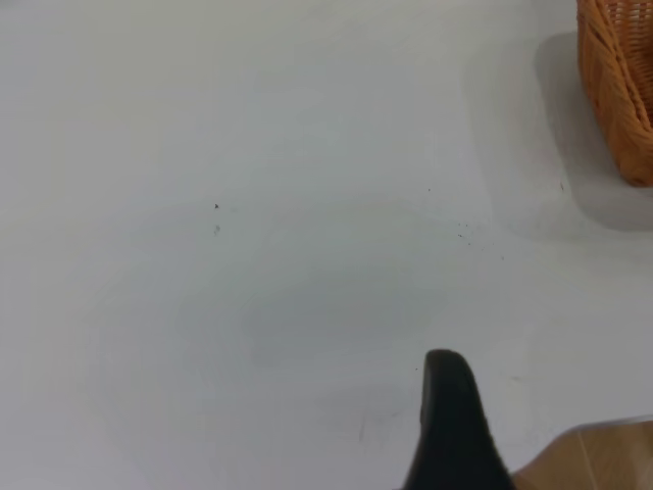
Operator: Say which is nearer to the lens: pixel column 391, row 467 or pixel column 299, row 123.
Robot: Comparing how far pixel column 391, row 467 and pixel column 299, row 123 are from the camera, the nearer is pixel column 391, row 467.
Operator: What distance is pixel column 96, row 265 from the camera at?
Robot: The distance from the camera to pixel column 96, row 265 is 480 mm.
Operator: what depth is pixel column 355, row 72 at
Robot: Judging by eye, pixel column 355, row 72 is 556 mm from the camera.
